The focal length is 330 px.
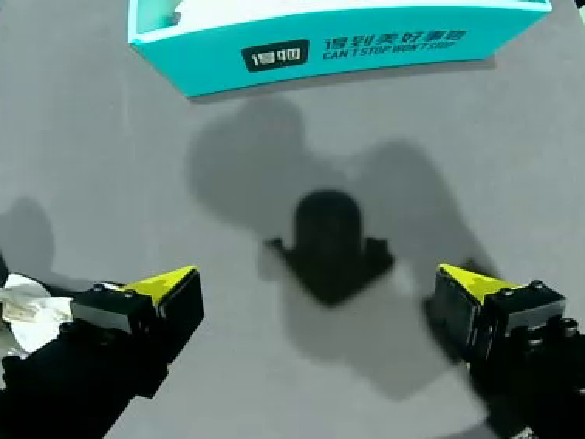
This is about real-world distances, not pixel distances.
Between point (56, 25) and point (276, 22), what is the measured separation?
0.382 metres

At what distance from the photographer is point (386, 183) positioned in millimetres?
334

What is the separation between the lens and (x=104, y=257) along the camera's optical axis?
345mm

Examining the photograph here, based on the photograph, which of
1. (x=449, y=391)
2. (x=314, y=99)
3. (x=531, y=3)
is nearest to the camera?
(x=531, y=3)

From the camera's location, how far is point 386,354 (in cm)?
34.9

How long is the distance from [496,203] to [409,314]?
0.541 feet

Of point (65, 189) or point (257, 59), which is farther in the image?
point (65, 189)

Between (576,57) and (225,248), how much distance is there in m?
0.570

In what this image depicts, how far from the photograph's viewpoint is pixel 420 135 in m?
0.329

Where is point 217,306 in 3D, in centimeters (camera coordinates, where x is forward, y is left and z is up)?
(34.7, 8.2, -9.8)

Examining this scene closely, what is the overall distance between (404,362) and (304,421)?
0.144 meters

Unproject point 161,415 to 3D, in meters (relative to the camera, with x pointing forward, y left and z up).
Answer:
(0.361, 0.177, -0.273)

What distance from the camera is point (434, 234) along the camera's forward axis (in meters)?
0.338

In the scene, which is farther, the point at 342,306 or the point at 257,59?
the point at 342,306

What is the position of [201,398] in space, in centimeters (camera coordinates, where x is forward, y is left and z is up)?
(35.7, 11.4, -22.8)

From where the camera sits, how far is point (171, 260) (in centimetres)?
34.4

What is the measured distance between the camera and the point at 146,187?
0.337 metres

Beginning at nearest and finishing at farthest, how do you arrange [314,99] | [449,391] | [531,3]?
[531,3] → [314,99] → [449,391]

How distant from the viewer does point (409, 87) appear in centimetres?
32.5

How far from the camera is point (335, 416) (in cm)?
35.7

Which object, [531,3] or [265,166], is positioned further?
[265,166]

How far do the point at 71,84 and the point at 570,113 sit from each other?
2.251ft

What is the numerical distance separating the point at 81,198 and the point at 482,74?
0.512 metres
